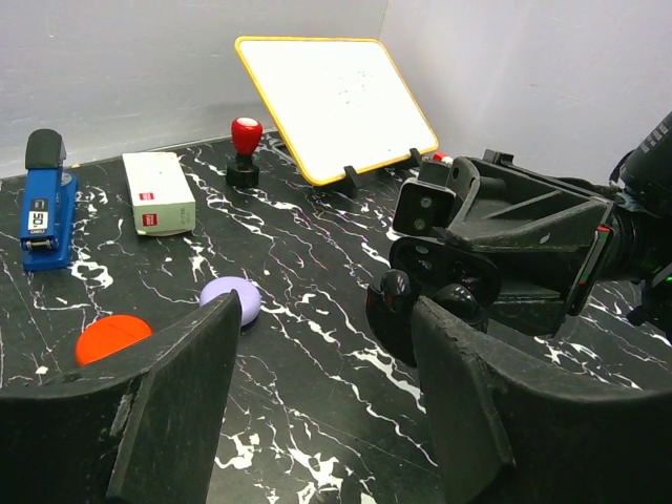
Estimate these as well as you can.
(1) in the picture how much farther away point (x=106, y=211) is than point (x=440, y=358)
(in inches) Leave out the unit.
Solution: 12.0
(2) Check: point (x=232, y=84) nearer than 47 inches to camera? (yes/no)
Solution: Yes.
(3) Do you think point (x=662, y=335) or point (x=26, y=382) is closer to the camera?
Solution: point (x=26, y=382)
(4) Say the depth of point (x=274, y=117). (in inches) Leave out the unit.
Solution: 19.1
(5) What distance is point (x=196, y=372) from the camera at in inches? Leave out the unit.
Solution: 4.0
